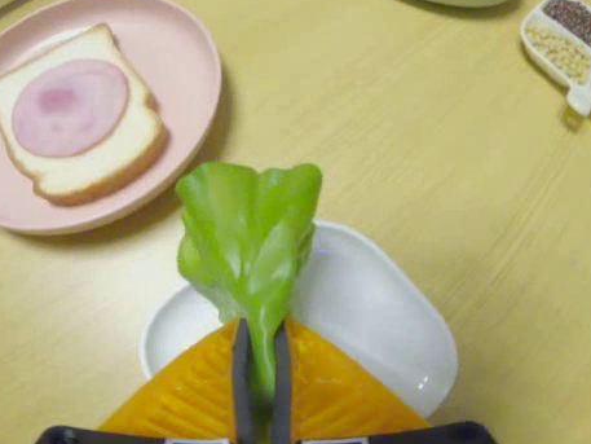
the round wooden table at x=336, y=108 z-depth (cm) = 26.7
d(the round wooden table at x=336, y=108, the leafy greens at x=248, y=237) (cm) = 15.9
nearer the camera, the leafy greens at x=248, y=237 or the point at x=131, y=351 = leafy greens at x=248, y=237
the point at x=164, y=84 observed depth (cm) = 25.2
